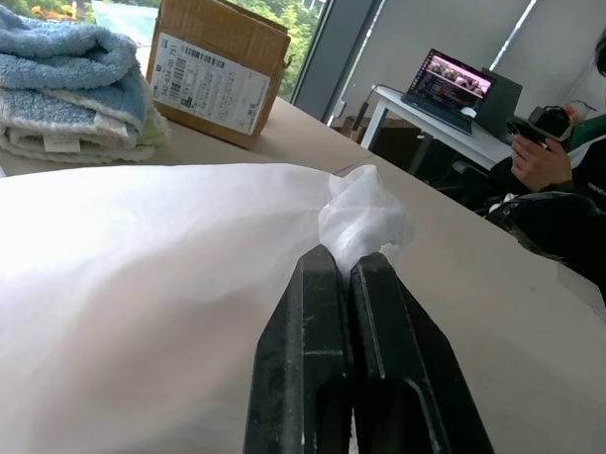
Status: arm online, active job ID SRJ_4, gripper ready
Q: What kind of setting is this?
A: indoors, at a table by a window
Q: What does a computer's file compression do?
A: It makes files take up less storage space by encoding their data more efficiently.
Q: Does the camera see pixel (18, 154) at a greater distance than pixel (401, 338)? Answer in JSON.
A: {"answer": true}
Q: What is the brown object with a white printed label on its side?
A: a cardboard box
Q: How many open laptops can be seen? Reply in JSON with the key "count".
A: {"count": 1}
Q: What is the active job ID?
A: SRJ_4
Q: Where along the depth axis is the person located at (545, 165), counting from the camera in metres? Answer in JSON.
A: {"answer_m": 0.758}
